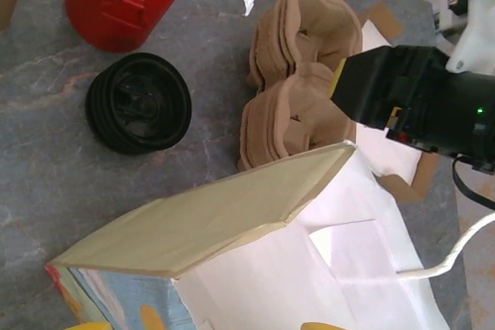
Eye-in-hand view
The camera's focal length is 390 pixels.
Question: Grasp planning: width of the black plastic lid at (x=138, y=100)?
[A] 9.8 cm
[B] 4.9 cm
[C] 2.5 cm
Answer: A

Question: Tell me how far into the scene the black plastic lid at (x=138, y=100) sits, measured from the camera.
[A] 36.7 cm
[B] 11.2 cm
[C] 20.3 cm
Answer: A

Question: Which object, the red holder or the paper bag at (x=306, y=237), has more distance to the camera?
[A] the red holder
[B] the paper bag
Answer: A

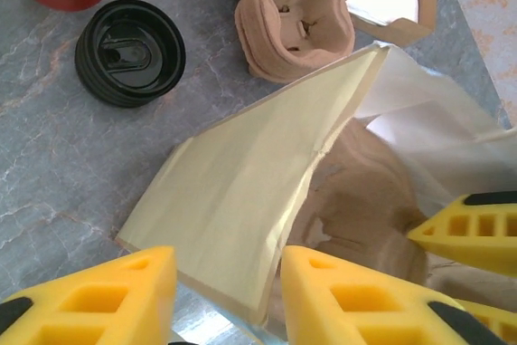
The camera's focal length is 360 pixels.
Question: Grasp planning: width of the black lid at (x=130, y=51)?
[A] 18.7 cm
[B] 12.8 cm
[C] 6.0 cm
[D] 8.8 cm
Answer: D

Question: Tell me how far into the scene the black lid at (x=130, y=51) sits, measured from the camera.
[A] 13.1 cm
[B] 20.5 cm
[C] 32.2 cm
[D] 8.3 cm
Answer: C

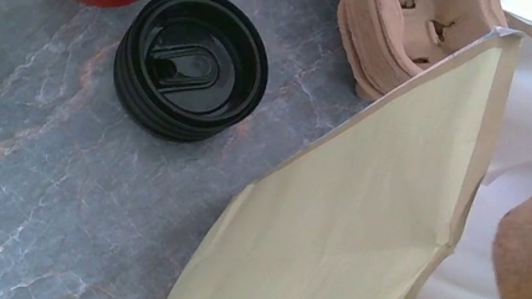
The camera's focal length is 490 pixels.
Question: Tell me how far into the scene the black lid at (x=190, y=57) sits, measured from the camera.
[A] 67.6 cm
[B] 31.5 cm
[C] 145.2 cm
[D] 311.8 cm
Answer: B

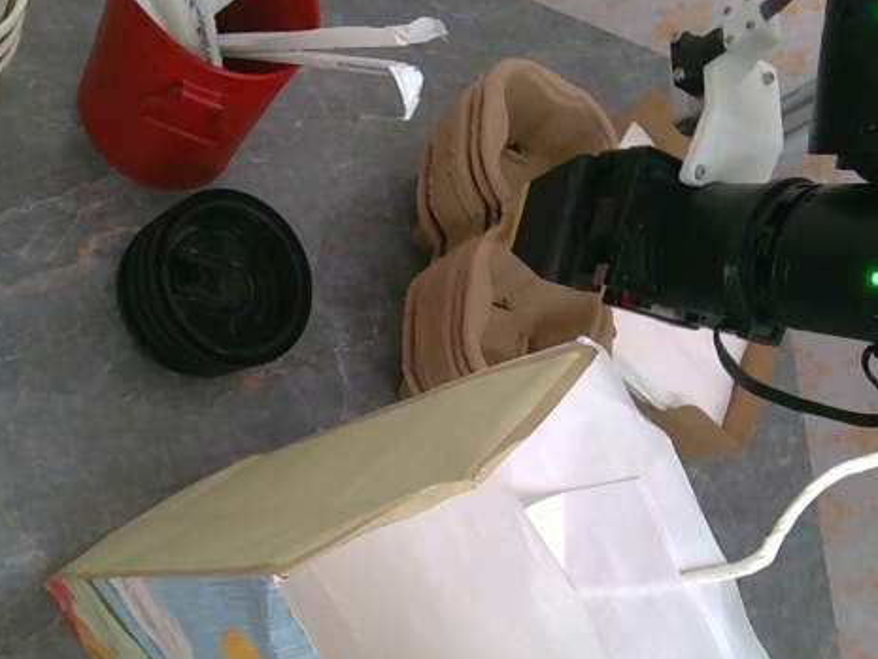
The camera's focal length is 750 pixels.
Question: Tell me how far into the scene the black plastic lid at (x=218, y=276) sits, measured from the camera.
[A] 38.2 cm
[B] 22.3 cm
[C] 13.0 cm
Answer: A

